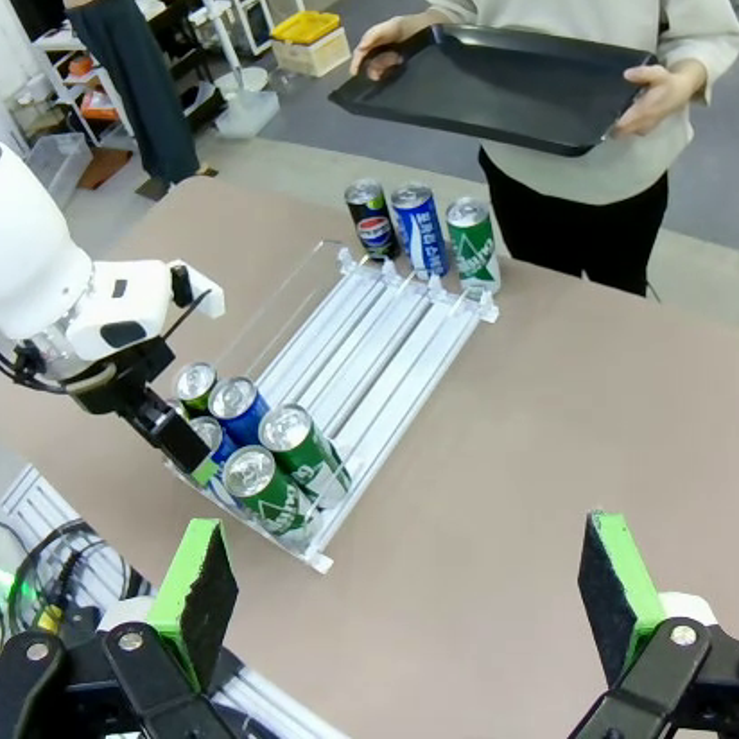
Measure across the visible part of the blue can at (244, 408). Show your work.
Actual size ≈ 4.8 cm
Opposite edges: (224, 426), (261, 395)
Size in pixels = √((261 - 224)² + (426 - 395)²) = 48 px
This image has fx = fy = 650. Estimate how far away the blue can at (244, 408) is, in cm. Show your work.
Distance = focal length · actual size / size in pixels = 650 · 4.8 / 48 = 65.0 cm
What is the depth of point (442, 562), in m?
0.61
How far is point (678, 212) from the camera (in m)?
2.11
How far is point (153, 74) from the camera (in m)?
2.29
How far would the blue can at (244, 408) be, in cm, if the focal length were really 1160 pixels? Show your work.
Distance = focal length · actual size / size in pixels = 1160 · 4.8 / 48 = 116.0 cm
